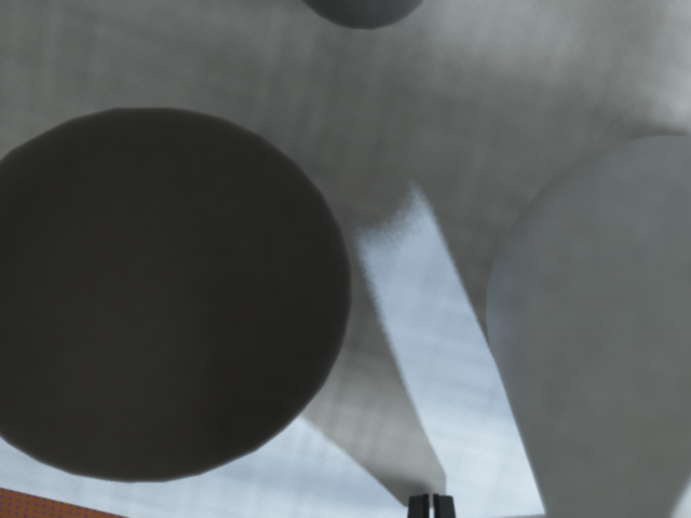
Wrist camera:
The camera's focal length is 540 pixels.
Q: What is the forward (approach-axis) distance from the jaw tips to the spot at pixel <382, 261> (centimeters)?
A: About 0.6 cm.
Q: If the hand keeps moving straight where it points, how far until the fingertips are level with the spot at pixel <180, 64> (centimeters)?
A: About 0.8 cm.
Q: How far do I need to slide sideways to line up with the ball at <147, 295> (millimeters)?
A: Left by 38 mm.
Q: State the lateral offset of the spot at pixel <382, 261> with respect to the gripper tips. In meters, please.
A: Left by 0.013 m.
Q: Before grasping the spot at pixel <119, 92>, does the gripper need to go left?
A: Yes.
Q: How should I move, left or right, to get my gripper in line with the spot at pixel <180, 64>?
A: Left.
